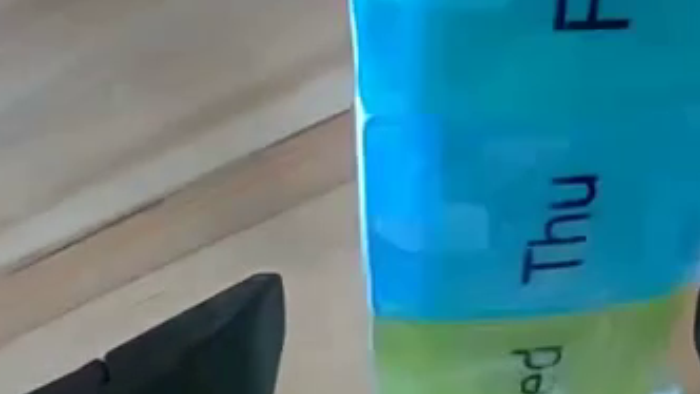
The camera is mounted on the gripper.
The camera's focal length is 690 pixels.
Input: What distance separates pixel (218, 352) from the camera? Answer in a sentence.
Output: That's 8.3 centimeters.
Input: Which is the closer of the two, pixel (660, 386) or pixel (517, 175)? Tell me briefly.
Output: pixel (517, 175)
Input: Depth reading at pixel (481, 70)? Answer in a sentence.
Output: It's 6.8 centimeters away.
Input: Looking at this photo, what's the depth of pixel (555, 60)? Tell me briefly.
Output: Estimated at 6.8 centimeters.
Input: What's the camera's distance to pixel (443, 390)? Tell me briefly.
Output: About 9.7 centimeters from the camera.
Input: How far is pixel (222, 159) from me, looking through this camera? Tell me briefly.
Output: 10.9 centimeters from the camera.
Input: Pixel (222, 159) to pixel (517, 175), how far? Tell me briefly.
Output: approx 5.1 centimeters
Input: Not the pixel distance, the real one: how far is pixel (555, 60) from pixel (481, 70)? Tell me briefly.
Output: Around 0.8 centimeters, point to point.
